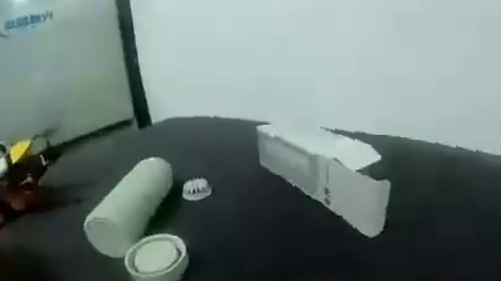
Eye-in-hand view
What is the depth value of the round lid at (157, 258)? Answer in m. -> 0.232
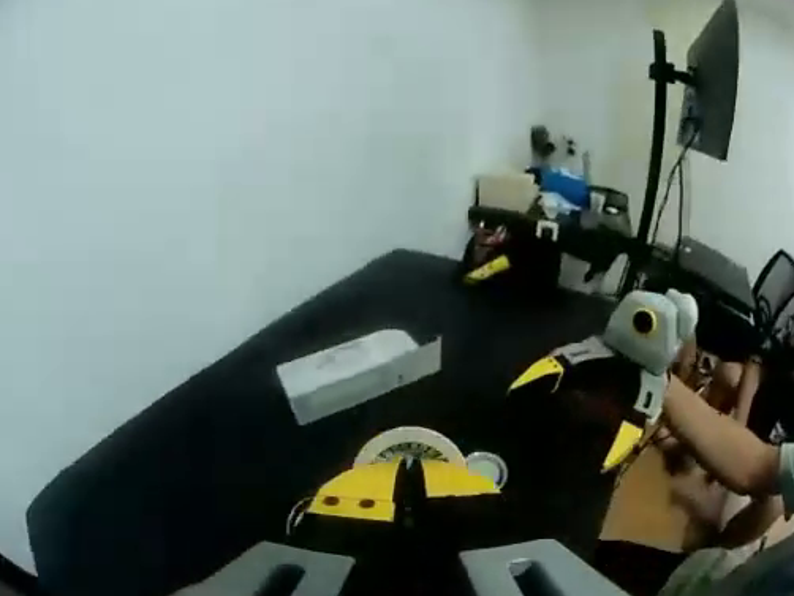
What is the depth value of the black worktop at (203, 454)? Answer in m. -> 0.400
